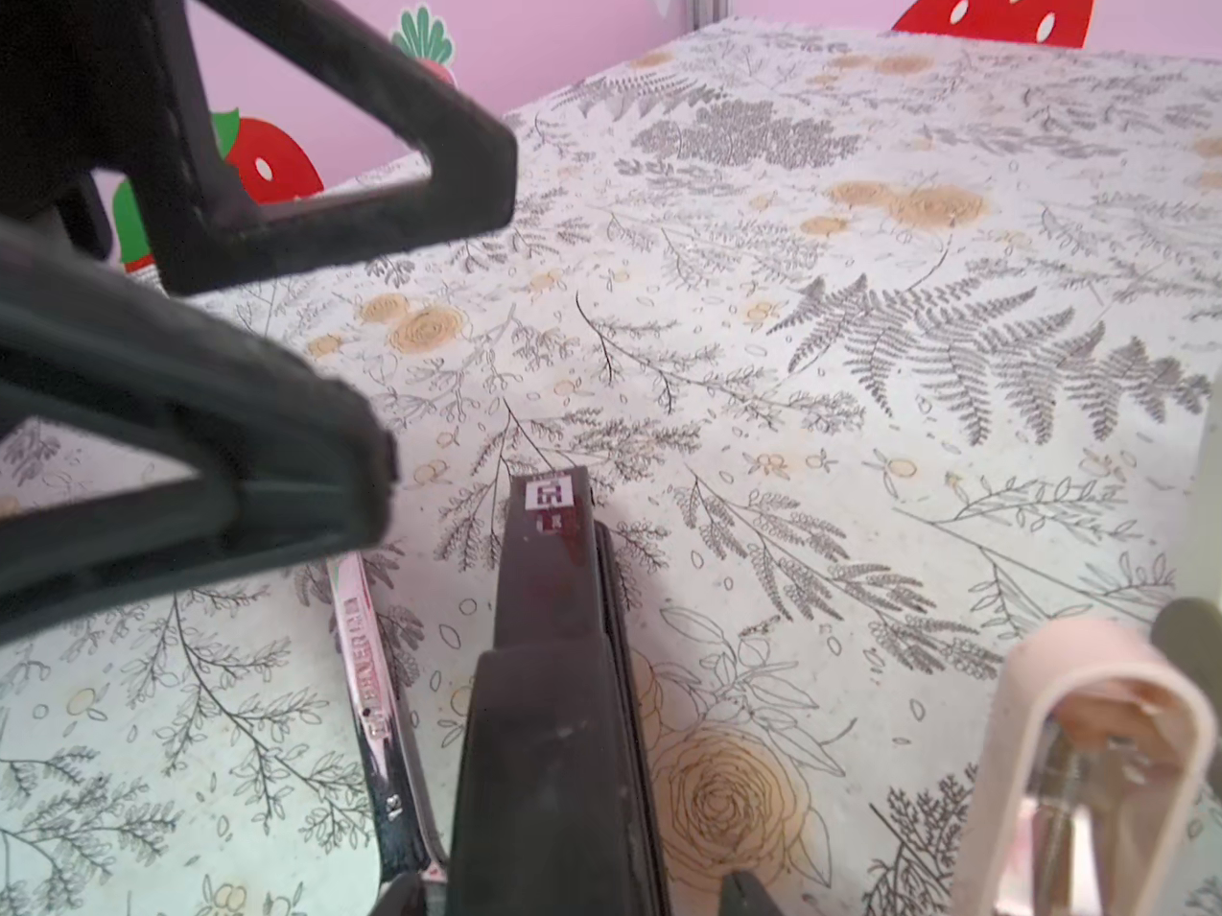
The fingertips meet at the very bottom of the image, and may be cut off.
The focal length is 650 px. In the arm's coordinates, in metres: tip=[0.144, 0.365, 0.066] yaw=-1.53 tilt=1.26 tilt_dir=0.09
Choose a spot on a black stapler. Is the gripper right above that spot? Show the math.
Black stapler: at (561, 781)
Spot straight below the gripper: (565, 910)
Offset right in the image ≈ 0.002 m
Offset up in the image ≈ 0.013 m
Image right, in the arm's axes = (cos(yaw), sin(yaw)) = (cos(-1.53), sin(-1.53)) = (0.041, -0.999)
Image up, in the arm's axes = (-sin(yaw), cos(yaw)) = (0.999, 0.041)
Move = offset right × image right + offset up × image up = 0.002 × (0.041, -0.999) + 0.013 × (0.999, 0.041) = (0.013, -0.001) m
Target = tip + move = (0.144, 0.365) + (0.013, -0.001) = (0.157, 0.364) m
Length of the move = √(0.013² + (-0.001)²) = 0.013 m
Lined up (within 0.02 m)? 0.013 < 0.02, so yes
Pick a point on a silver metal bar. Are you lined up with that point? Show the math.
Silver metal bar: at (376, 701)
Spot straight below the gripper: (565, 910)
Offset right in the image ≈ -0.063 m
Offset up in the image ≈ 0.070 m
Image right, in the arm's axes = (cos(yaw), sin(yaw)) = (cos(-1.53), sin(-1.53)) = (0.041, -0.999)
Image up, in the arm's axes = (-sin(yaw), cos(yaw)) = (0.999, 0.041)
Move = offset right × image right + offset up × image up = -0.063 × (0.041, -0.999) + 0.070 × (0.999, 0.041) = (0.067, 0.066) m
Target = tip + move = (0.144, 0.365) + (0.067, 0.066) = (0.211, 0.431) m
Length of the move = √(0.067² + 0.066²) = 0.094 m
Lined up (within 0.02 m)? 0.094 ≥ 0.02, so no
